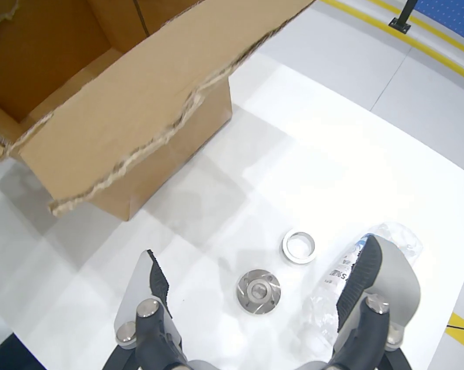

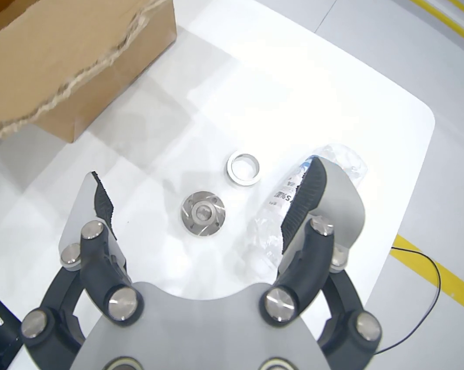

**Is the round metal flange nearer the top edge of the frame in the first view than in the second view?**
No.

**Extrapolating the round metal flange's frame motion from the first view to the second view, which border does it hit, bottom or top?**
Top.

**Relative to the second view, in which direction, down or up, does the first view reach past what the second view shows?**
Up.

